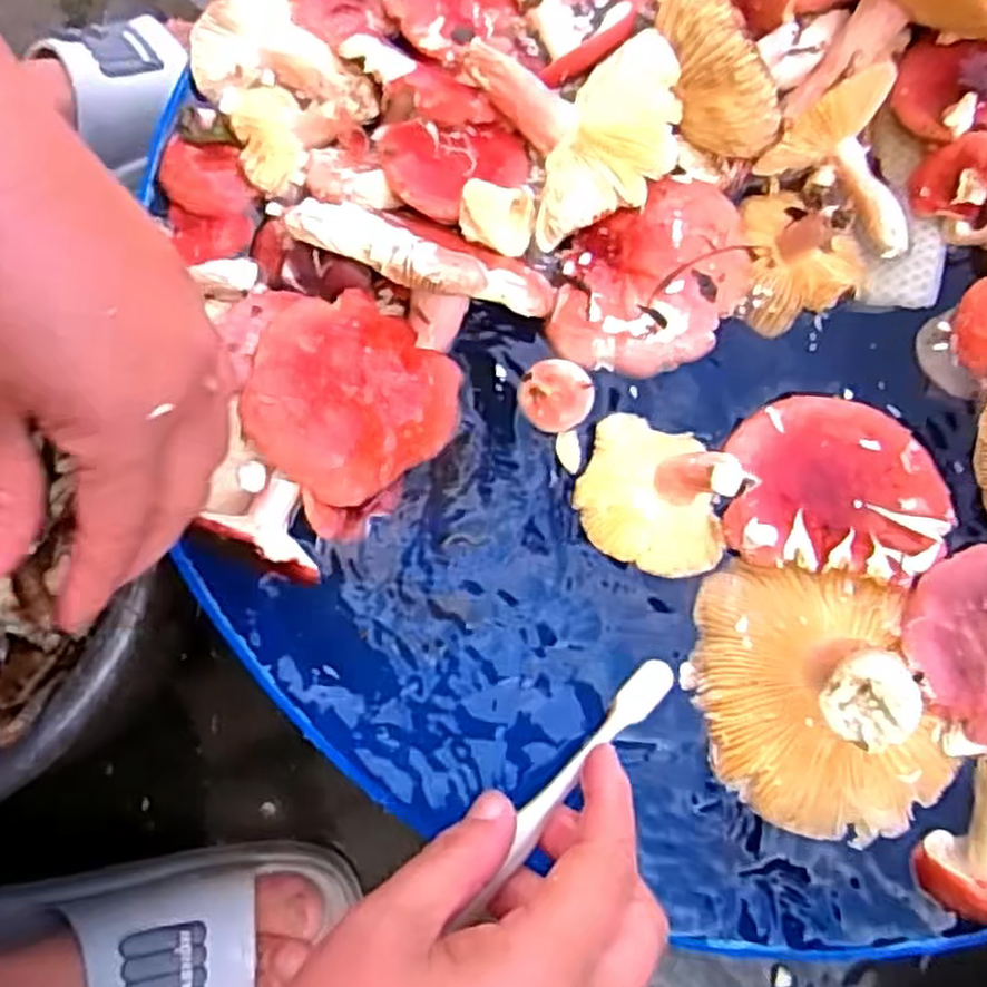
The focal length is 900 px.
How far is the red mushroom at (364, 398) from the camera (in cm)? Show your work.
Edge pixels: (269, 321), (436, 456)
Physical size: about 8.8 cm
Apparent size = sqrt((436 - 269)^2 + (456 - 321)^2) = 215 px
Depth = focal length * physical size / apparent size = 900 * 8.8 / 215 = 36.8 cm
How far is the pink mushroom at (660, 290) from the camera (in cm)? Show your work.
Edge pixels: (559, 286), (747, 286)
Physical size: about 8.1 cm
Apparent size = 747 - 559 = 188 px
Depth = focal length * physical size / apparent size = 900 * 8.1 / 188 = 38.8 cm
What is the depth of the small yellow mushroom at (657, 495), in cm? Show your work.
Edge pixels: (571, 494), (725, 548)
Physical size: about 6.4 cm
Apparent size = sqrt((725 - 571)^2 + (548 - 494)^2) = 163 px
Depth = focal length * physical size / apparent size = 900 * 6.4 / 163 = 35.3 cm
